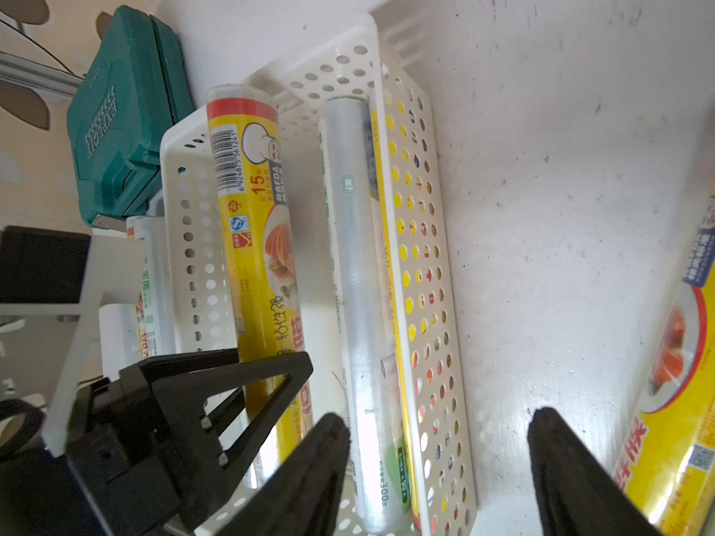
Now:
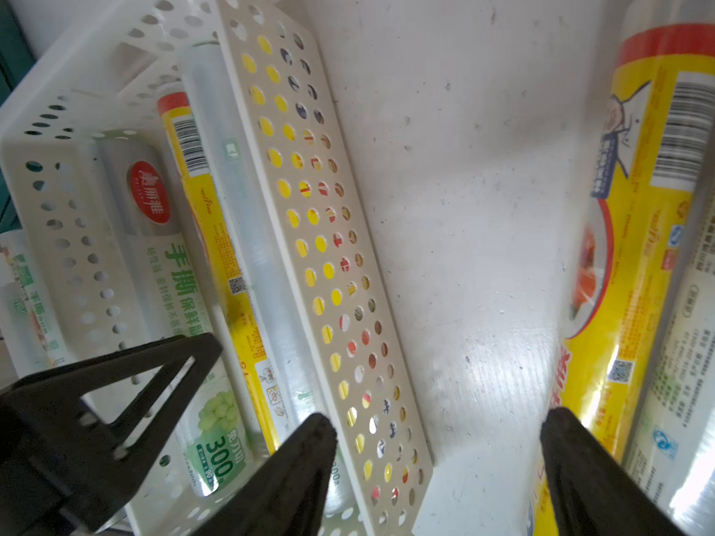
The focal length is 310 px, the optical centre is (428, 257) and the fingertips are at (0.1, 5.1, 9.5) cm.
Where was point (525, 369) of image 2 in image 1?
[589, 433]
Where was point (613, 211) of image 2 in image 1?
[708, 301]
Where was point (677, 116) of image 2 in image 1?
out of view
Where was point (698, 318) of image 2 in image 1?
out of view
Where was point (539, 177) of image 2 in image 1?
[626, 252]
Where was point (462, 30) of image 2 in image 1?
[567, 114]
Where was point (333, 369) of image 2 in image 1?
[417, 393]
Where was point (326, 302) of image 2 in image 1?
[417, 330]
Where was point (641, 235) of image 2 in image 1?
out of view
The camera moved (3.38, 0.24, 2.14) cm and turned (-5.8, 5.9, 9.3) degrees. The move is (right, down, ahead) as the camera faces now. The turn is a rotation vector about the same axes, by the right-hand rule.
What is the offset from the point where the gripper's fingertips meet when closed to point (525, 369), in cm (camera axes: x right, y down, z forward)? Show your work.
Match in image 1: (589, 433)
Lens distortion: small
Without the rotation = (589, 433) rotated by (5.8, -5.9, -9.3) degrees = (565, 364)
Parallax in x = 565 - 525 = 40 px
Pixels from centre = 565 - 428 = 137 px
Depth = (focal length × move right - pixels from centre × move ahead) / parallax = (310 × 3.38 - 137 × 2.14) / 40 = (1047.8 - 293.18) / 40 = 754.62 / 40 = 18.9 cm
Right of the camera ≈ 6.0 cm
Down from the camera ≈ 6.4 cm
Offset = (right, down, depth) - fingertips = (6.0, 6.4, 18.9) - (0.1, 5.1, 9.5) = (5.9, 1.3, 9.4) cm
Would the fingertips close on that exact spot? no
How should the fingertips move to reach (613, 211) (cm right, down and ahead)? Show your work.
Match in image 1: (708, 301)
Lens distortion: small
Without the rotation = (708, 301) rotated by (5.8, -5.9, -9.3) degrees = (655, 228)
Parallax in x = 655 - 613 = 42 px
Pixels from centre = 655 - 428 = 227 px
Depth = (focal length × move right - pixels from centre × move ahead) / parallax = (310 × 3.38 - 227 × 2.14) / 42 = (1047.8 - 485.78) / 42 = 562.02 / 42 = 13.4 cm
Right of the camera ≈ 8.0 cm
Down from the camera ≈ -1.8 cm
Offset = (right, down, depth) - fingertips = (8.0, -1.8, 13.4) - (0.1, 5.1, 9.5) = (7.9, -6.9, 3.9) cm
Would the fingertips close on that exact spot? no
